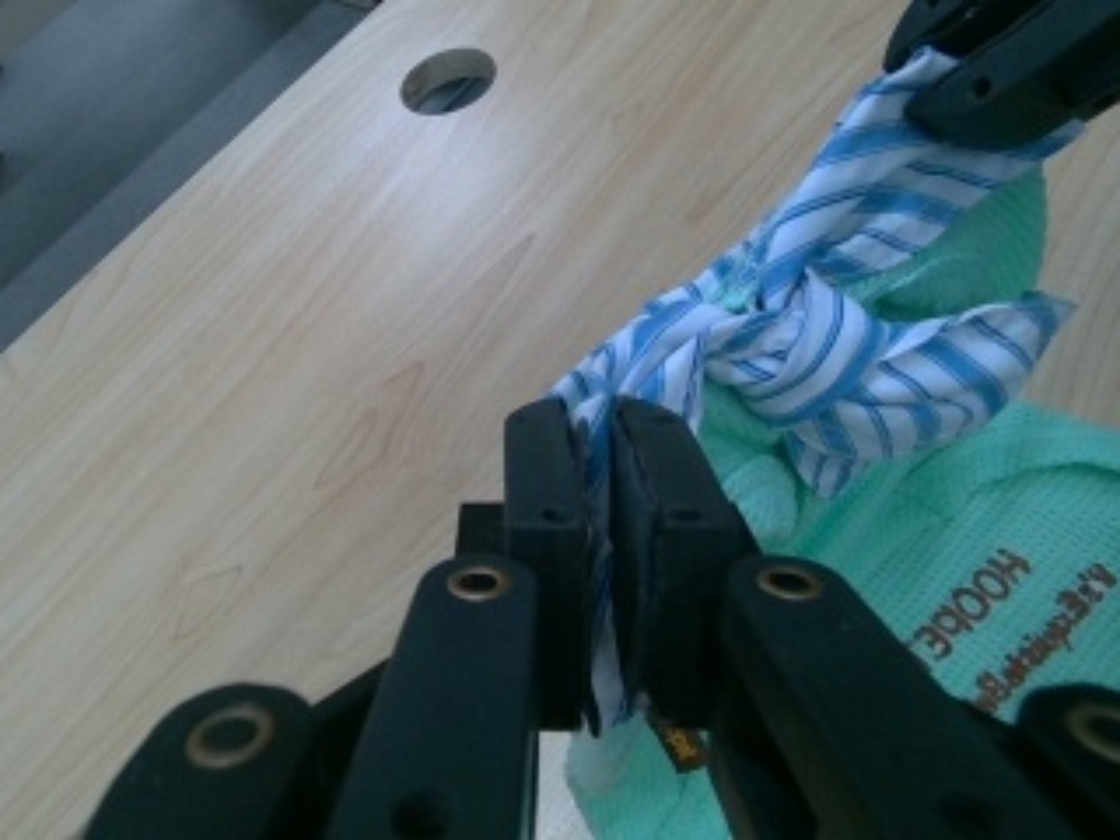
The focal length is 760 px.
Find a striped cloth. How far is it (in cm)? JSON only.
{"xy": [873, 390], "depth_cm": 11.2}
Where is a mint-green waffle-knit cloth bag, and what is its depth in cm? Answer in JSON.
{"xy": [1044, 551], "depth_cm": 20.7}
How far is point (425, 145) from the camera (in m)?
0.35
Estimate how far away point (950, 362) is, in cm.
11.1
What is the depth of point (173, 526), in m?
0.28
